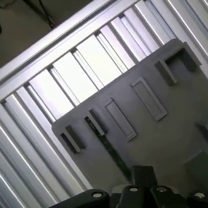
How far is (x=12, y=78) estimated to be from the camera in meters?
0.321

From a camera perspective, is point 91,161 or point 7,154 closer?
point 91,161

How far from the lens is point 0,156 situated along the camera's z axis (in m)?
0.318

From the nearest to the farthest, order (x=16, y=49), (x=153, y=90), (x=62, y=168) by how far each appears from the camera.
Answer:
(x=153, y=90), (x=62, y=168), (x=16, y=49)

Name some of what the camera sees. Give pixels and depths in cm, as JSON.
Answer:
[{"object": "gray tray", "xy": [171, 135], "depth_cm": 28.6}]

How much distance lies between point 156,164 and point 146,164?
0.044 ft

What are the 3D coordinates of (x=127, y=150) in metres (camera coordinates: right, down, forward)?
(0.031, 0.060, 0.292)

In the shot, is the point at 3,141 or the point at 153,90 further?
the point at 3,141

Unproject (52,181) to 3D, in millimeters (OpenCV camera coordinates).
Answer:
(-69, 105, 312)

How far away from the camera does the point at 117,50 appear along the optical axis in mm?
302

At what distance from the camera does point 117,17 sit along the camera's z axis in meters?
0.301

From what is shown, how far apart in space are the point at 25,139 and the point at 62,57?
122mm

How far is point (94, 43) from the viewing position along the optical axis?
304 millimetres

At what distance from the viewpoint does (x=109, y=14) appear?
11.88 inches

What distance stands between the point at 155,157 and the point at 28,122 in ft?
0.583

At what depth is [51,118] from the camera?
0.313 meters

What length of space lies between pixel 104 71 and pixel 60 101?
72 mm

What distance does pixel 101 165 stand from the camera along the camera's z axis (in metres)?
0.296
